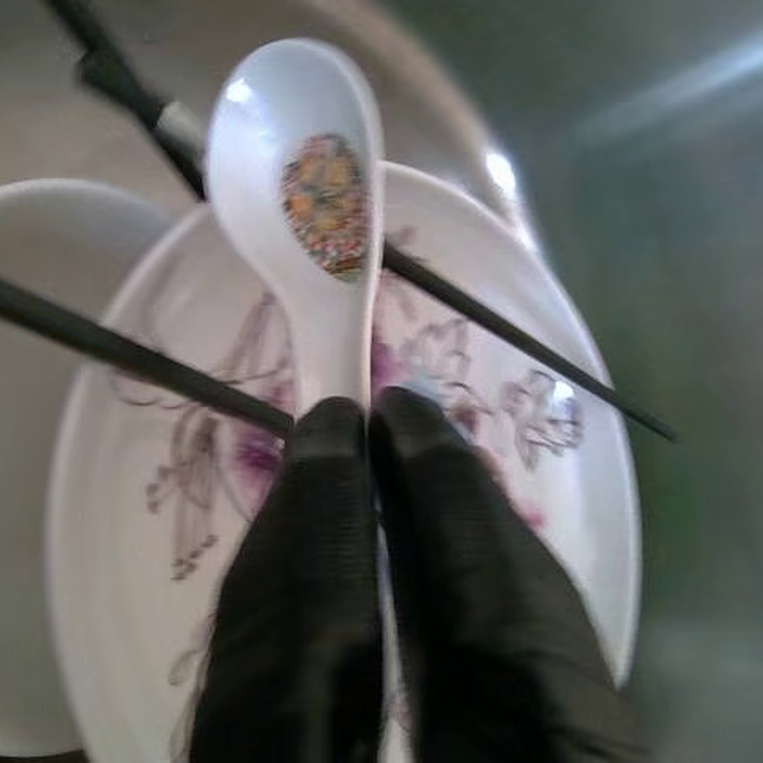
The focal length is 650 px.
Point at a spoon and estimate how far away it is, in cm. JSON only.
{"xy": [294, 143], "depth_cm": 14.3}
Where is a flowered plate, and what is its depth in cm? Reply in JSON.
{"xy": [159, 477], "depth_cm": 15.0}
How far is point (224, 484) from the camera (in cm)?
16.0
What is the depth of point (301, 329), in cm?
13.6
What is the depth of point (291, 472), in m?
0.075
